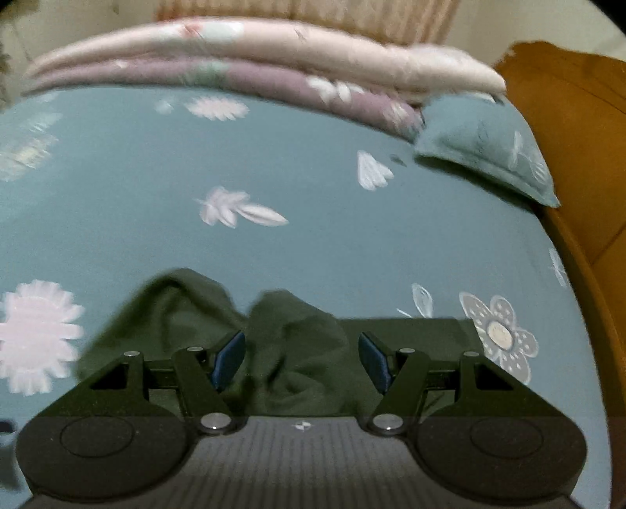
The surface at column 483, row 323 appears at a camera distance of 32.3 centimetres.
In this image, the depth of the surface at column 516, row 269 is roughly 41.1 centimetres.
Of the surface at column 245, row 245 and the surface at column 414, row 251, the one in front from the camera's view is the surface at column 245, row 245.
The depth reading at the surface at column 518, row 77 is 77.1 centimetres.
